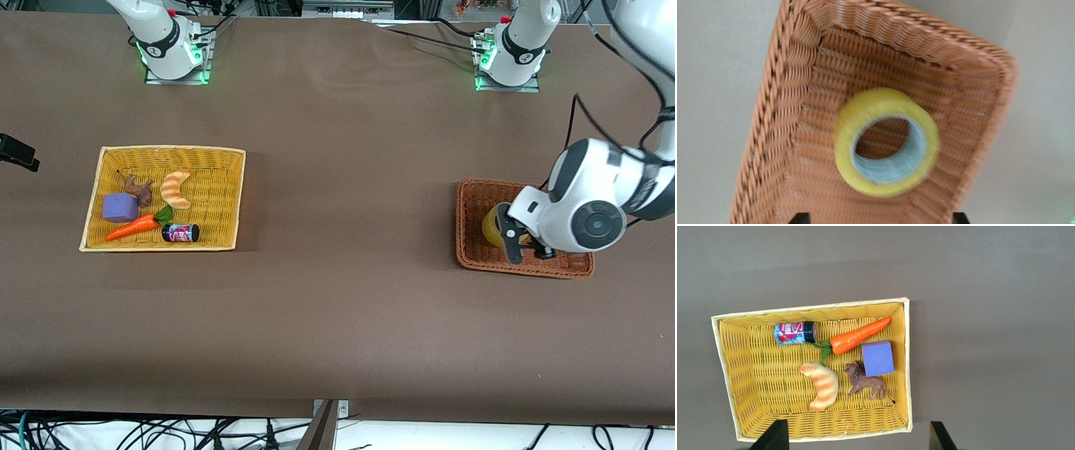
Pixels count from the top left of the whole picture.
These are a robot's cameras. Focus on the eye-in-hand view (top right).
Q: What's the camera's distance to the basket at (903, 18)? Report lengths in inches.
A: 9.1 inches
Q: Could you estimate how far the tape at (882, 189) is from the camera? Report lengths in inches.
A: 11.4 inches
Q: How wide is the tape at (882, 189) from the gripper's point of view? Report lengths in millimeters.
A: 110 millimeters
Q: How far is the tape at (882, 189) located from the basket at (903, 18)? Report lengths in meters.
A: 0.176 meters
